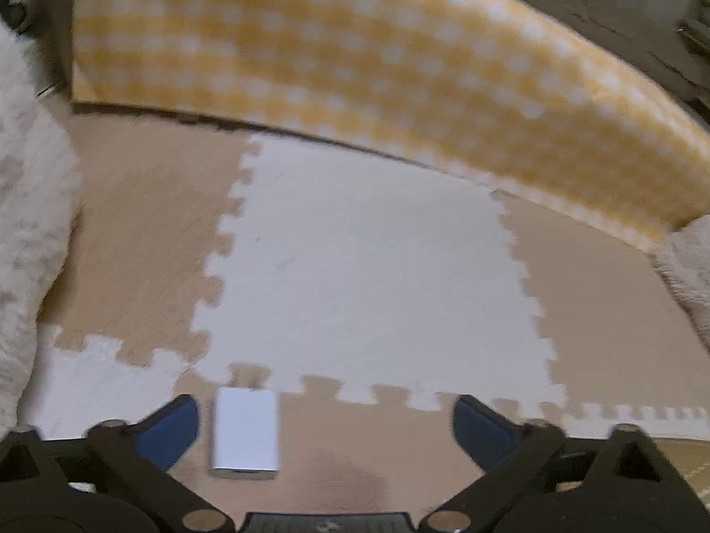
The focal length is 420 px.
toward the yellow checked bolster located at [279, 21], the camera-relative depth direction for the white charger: farther
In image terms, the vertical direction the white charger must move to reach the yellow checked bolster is up.
